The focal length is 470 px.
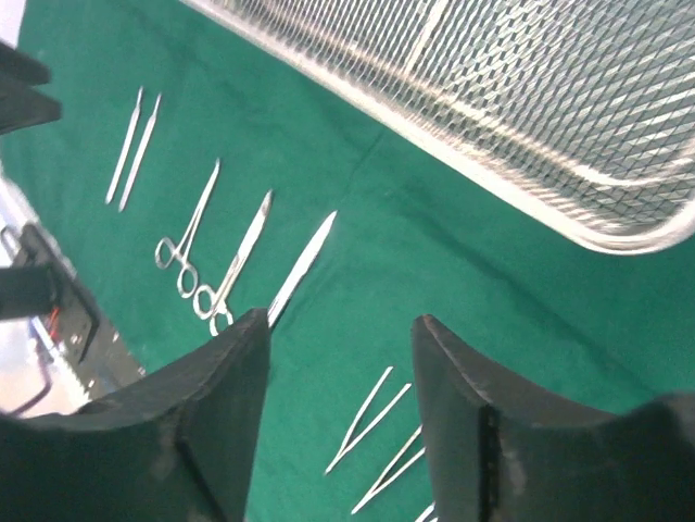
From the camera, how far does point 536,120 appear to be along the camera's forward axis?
0.241 meters

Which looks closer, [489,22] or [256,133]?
[489,22]

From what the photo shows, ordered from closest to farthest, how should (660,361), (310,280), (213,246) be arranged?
(660,361) < (310,280) < (213,246)

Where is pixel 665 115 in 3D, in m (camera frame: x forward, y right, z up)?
(0.209, 0.143, 0.065)

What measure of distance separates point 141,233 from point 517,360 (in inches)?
14.42

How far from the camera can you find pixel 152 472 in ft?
0.202

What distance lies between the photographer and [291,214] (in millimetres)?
343

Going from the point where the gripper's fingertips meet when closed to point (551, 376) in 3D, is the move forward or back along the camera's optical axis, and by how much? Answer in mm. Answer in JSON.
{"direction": "forward", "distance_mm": 93}

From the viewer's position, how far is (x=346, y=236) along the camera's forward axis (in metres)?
0.315

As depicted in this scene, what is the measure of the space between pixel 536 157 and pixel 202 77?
0.284 m

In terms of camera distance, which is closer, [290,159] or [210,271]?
[290,159]

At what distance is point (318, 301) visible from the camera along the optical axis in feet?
1.088

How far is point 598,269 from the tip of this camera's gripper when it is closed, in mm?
149

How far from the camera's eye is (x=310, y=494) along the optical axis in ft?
1.129

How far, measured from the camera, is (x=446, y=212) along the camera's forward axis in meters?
0.273

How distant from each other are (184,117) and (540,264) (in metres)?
0.321

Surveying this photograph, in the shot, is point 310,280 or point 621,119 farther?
point 310,280

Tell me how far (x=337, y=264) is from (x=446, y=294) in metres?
0.081

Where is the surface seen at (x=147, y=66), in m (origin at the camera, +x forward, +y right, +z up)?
(0.438, -0.187, 0.181)

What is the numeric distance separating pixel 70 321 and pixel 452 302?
0.469m

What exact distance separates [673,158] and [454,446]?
7.45 inches

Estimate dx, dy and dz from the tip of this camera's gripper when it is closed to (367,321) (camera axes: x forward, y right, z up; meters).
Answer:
(0.159, 0.016, -0.020)

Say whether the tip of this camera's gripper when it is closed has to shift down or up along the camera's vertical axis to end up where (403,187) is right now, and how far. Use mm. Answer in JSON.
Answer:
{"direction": "up", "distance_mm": 65}

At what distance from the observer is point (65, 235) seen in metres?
0.551

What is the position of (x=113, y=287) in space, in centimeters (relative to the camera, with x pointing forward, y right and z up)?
(49.3, -24.7, -2.8)

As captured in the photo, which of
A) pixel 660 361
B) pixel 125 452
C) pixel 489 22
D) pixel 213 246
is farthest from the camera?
pixel 213 246

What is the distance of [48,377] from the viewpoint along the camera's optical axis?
591 mm
